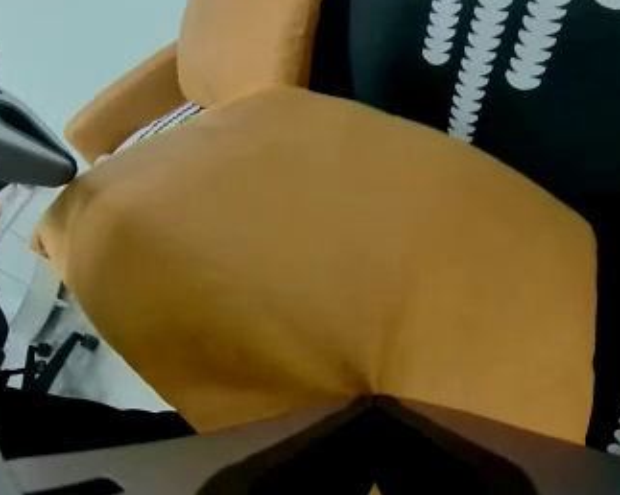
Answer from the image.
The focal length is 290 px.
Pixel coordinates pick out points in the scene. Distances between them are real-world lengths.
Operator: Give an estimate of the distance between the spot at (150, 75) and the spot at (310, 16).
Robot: The estimated distance from the spot at (310, 16) to the spot at (150, 75) is 0.642 m.
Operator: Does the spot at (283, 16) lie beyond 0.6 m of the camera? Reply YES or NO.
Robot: NO
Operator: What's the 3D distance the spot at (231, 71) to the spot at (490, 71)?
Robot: The straight-line distance between the spot at (231, 71) and the spot at (490, 71) is 0.463 m.
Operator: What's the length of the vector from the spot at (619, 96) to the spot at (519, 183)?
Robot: The distance separating the spot at (619, 96) and the spot at (519, 183) is roughly 0.170 m.
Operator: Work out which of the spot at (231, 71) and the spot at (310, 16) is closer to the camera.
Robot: Of the spot at (231, 71) and the spot at (310, 16), the camera is closer to the spot at (310, 16).
